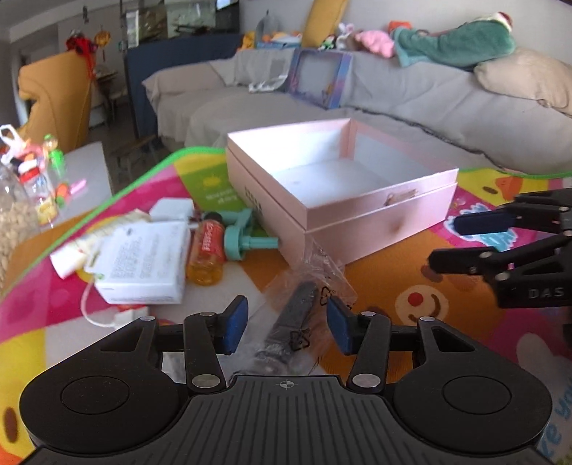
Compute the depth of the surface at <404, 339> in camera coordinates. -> The camera is 8.8 cm from the surface at <404, 339>.
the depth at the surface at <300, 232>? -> Depth: 19.5 cm.
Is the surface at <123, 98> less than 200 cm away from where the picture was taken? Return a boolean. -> false
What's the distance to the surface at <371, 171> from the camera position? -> Around 38.3 cm.
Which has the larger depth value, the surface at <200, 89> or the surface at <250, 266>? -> It's the surface at <200, 89>.
